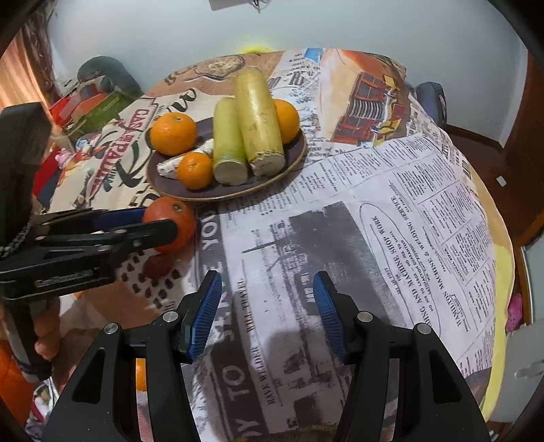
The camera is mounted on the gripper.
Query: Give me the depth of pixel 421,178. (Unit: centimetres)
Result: Estimated at 17.6 cm.
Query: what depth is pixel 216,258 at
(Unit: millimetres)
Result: 166 mm.
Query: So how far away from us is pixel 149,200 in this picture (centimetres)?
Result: 21.6 cm.
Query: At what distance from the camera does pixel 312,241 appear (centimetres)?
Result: The camera is 16.5 cm from pixel 312,241.
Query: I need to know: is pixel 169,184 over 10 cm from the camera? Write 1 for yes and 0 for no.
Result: 1
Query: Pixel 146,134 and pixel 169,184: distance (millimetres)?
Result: Close to 186 mm.
